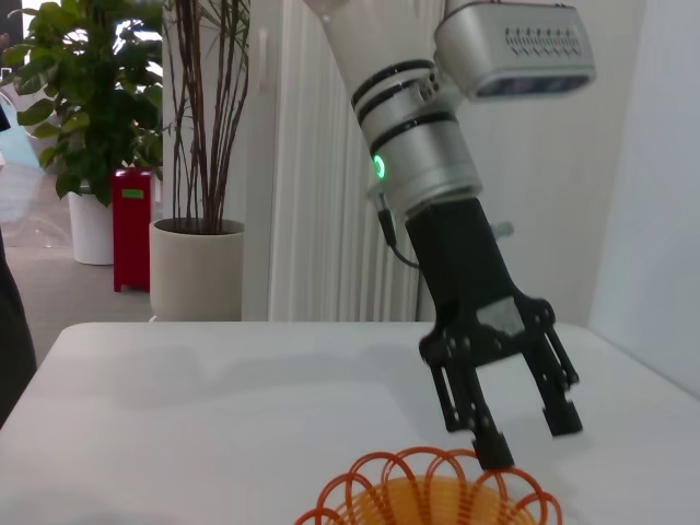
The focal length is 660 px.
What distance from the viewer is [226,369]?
601 mm

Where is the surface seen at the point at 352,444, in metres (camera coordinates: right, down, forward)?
(-0.003, 0.132, 0.484)

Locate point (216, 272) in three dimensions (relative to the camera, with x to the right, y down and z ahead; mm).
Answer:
(-492, 32, 2317)

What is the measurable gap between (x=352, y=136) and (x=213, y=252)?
82.2 centimetres

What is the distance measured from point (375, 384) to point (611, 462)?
0.662 ft

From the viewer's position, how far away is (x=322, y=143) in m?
1.686

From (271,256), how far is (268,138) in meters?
0.311

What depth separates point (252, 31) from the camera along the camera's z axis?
1.795 m

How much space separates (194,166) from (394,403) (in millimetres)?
2072

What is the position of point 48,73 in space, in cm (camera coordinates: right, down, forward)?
(-150.5, -92.9, 326.8)

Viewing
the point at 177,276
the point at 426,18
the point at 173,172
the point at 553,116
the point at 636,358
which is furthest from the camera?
the point at 173,172

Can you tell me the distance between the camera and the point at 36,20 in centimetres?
332.1

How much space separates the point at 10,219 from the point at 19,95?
1.246m

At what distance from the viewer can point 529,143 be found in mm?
1206

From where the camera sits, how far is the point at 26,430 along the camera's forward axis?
0.475m

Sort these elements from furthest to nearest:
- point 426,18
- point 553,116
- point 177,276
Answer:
point 177,276 > point 426,18 > point 553,116

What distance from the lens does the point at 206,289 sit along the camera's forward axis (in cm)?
232.3

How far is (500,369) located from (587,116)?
53.6cm

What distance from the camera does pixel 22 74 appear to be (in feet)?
10.507

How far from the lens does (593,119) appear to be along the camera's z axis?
1001mm

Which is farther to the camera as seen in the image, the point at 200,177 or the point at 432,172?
the point at 200,177

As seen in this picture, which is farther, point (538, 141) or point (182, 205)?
point (182, 205)

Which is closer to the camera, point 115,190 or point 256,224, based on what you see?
point 256,224
